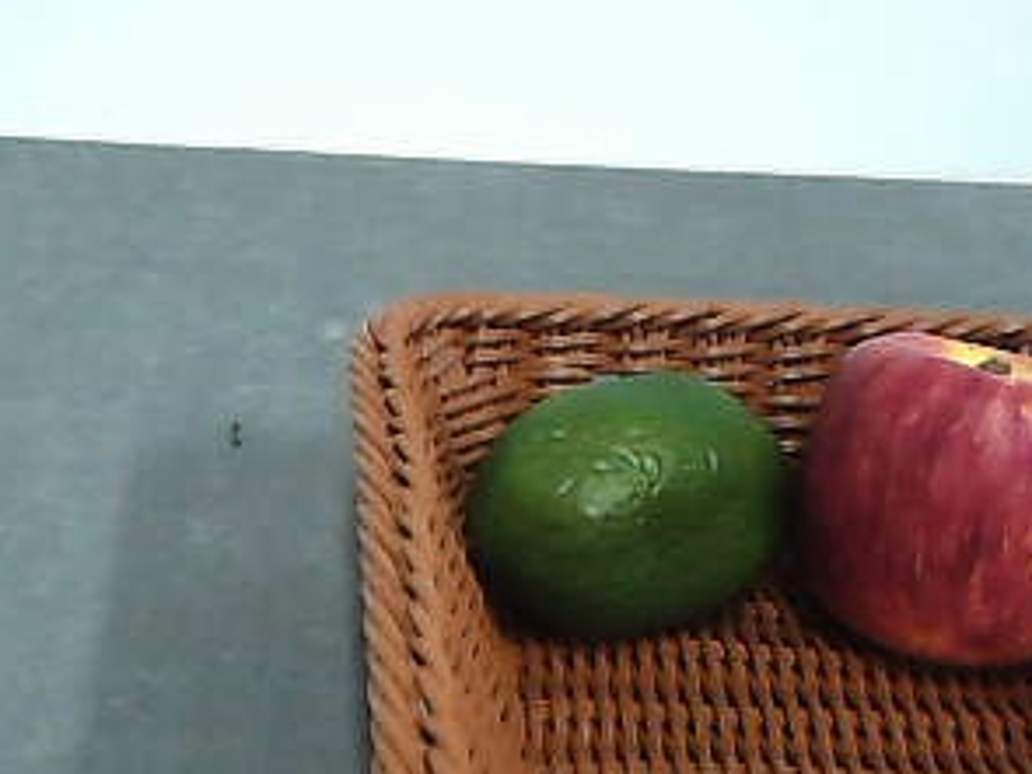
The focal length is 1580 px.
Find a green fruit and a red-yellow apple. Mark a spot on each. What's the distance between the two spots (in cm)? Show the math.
Green fruit: pixel (620, 513), depth ≈ 33.6 cm
Red-yellow apple: pixel (970, 474), depth ≈ 32.8 cm
Difference across the image ≈ 7.1 cm
Depth difference = 33.6 - 32.8 = 0.8 cm
Total distance = √(difference across the image² + depth difference²) = √(7.1² + 0.8²) = 7.1 cm
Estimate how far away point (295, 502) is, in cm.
43.9
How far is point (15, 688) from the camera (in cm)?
35.8
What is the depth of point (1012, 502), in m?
0.327
